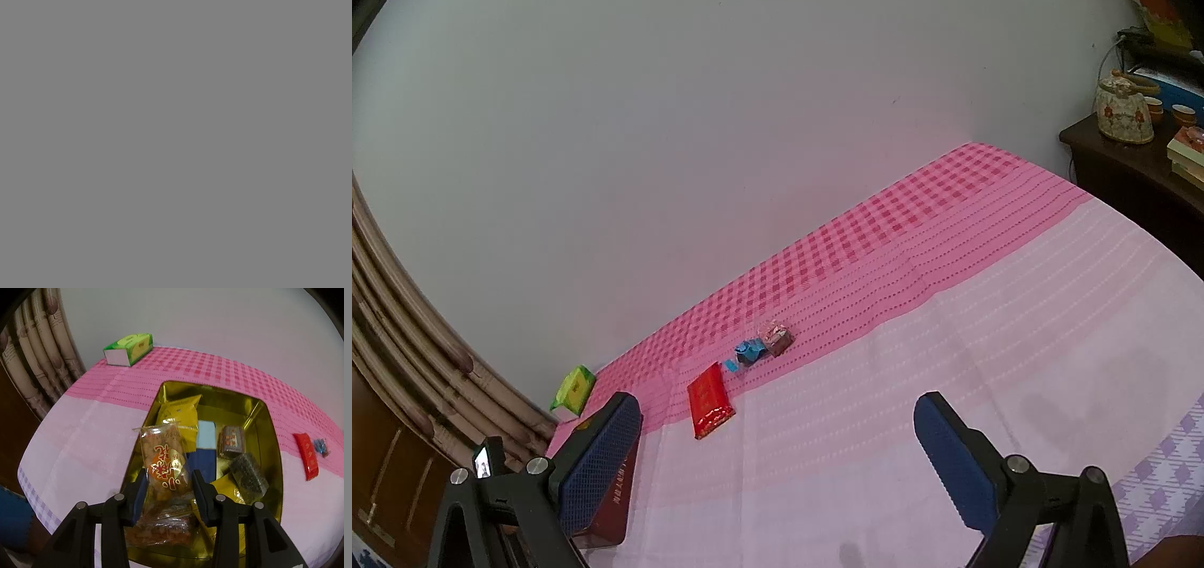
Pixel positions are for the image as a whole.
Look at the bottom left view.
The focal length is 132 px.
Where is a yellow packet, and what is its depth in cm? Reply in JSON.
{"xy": [181, 415], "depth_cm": 17.4}
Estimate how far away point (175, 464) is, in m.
0.121
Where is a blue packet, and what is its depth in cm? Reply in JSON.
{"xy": [205, 447], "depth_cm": 16.9}
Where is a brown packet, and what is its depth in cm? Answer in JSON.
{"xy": [232, 441], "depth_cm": 16.6}
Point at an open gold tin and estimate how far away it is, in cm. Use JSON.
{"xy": [273, 443], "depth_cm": 14.0}
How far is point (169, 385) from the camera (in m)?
0.195
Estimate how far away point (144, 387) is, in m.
0.266
